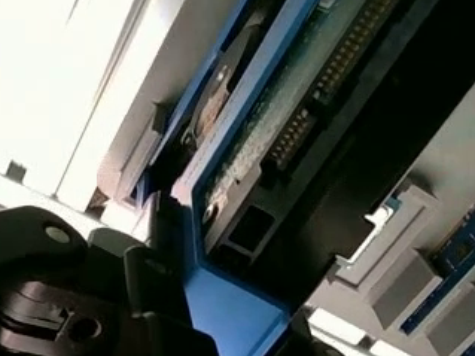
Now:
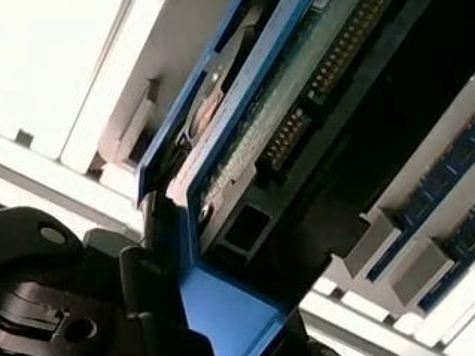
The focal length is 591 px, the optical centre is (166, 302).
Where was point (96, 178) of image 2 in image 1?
[96, 215]
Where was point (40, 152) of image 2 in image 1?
[34, 188]
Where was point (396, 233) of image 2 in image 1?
[437, 280]
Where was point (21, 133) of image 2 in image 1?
[13, 165]
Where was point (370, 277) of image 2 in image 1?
[404, 329]
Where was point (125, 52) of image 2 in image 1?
[130, 77]
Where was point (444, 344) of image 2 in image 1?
out of view
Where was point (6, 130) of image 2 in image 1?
out of view
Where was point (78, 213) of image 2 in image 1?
hidden
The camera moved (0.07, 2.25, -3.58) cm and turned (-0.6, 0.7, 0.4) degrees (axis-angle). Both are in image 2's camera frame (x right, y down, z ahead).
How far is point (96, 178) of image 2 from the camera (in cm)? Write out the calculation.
Same point in image 1: (96, 215)
Lens distortion: small
Without the rotation = (96, 215) rotated by (0.6, -0.7, -0.4) degrees = (88, 209)
Shift in y = 209 - 178 = 31 px
Pixels from centre = 209 - 302 = -93 px
Depth = (focal length × move down - pixels from centre × move ahead) / shift = (591 × 2.25 - (-93) × (-3.58)) / 31 = (1329.75 - 332.94) / 31 = 996.81 / 31 = 32.2 cm
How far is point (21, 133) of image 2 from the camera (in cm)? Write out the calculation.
Same point in image 1: (13, 165)
Lens distortion: small
Without the rotation = (13, 165) rotated by (0.6, -0.7, -0.4) degrees = (4, 159)
Shift in y = 159 - 133 = 26 px
Pixels from centre = 159 - 302 = -143 px
Depth = (focal length × move down - pixels from centre × move ahead) / shift = (591 × 2.25 - (-143) × (-3.58)) / 26 = (1329.75 - 511.94) / 26 = 817.81 / 26 = 31.5 cm
